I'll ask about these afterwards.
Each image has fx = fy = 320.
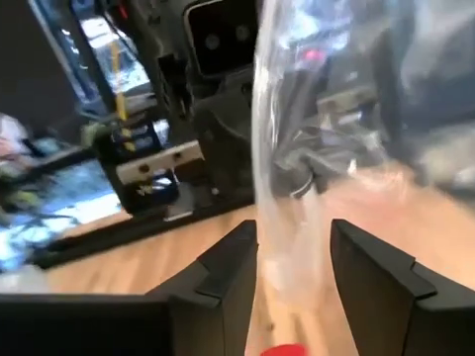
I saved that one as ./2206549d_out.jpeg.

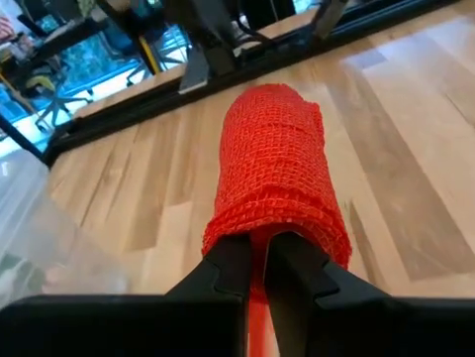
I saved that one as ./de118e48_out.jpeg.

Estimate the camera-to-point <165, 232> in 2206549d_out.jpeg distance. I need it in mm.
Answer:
631 mm
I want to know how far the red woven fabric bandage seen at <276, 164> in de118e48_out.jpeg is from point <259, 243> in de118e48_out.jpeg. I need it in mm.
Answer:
28 mm
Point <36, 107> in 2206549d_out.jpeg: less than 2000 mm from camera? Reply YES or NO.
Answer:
NO
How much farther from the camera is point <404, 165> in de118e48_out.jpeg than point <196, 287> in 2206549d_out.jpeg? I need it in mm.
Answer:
228 mm
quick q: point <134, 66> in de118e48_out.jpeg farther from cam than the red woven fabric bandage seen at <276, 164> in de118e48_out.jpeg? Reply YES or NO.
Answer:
YES
